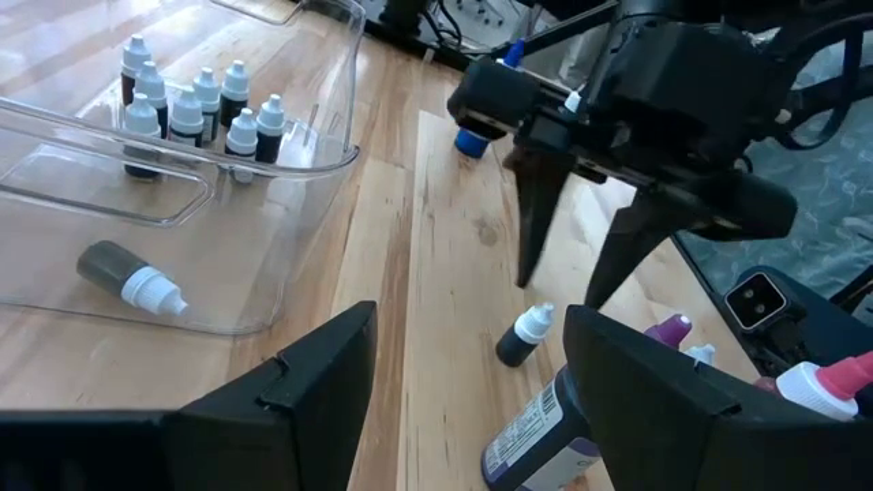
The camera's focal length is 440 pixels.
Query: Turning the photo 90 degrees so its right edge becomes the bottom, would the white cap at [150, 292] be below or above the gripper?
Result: above
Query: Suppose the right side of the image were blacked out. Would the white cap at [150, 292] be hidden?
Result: no
